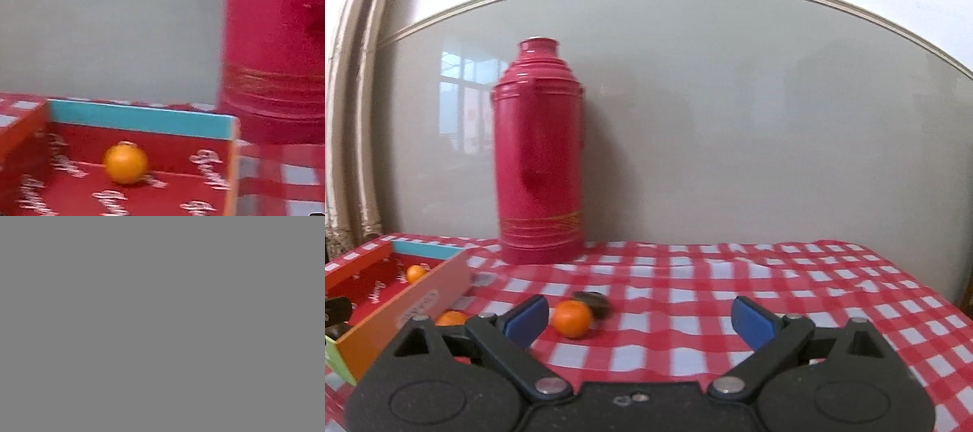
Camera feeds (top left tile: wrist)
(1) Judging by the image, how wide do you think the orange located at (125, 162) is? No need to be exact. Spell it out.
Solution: three centimetres
